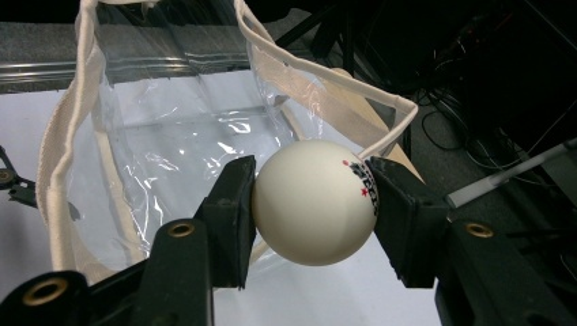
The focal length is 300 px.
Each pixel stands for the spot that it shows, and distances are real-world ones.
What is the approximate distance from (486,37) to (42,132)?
73.75 inches

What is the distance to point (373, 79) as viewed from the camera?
1587 millimetres

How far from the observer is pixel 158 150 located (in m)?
0.35

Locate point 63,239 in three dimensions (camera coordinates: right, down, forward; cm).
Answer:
(-10.3, 3.5, 13.4)

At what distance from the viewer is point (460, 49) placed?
1.59 m

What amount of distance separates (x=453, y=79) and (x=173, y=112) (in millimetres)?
1832

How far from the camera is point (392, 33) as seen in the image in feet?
4.64

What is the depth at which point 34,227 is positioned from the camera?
0.27 metres

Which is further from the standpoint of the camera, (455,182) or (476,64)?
(476,64)

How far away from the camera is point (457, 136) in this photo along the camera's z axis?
161.1 centimetres

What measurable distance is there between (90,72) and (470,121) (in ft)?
5.82

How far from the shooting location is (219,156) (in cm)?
37.2

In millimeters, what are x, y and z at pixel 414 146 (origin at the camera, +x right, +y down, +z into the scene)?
(629, -82, 1471)

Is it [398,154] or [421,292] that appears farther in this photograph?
[398,154]

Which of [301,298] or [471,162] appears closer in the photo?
[301,298]

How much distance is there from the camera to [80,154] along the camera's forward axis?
318mm

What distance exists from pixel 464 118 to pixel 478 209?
1.732 ft
